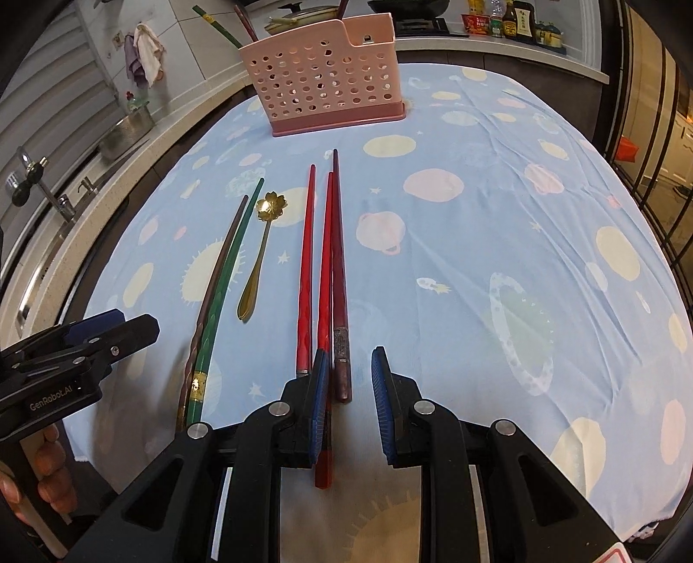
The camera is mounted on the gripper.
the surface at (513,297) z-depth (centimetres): 13.5
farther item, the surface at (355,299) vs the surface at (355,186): surface at (355,186)
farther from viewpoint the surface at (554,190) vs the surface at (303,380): surface at (554,190)
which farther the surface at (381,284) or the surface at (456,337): surface at (381,284)
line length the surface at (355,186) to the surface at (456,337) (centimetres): 14.9
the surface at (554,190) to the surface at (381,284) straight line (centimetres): 18.2
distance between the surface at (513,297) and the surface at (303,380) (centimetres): 12.3
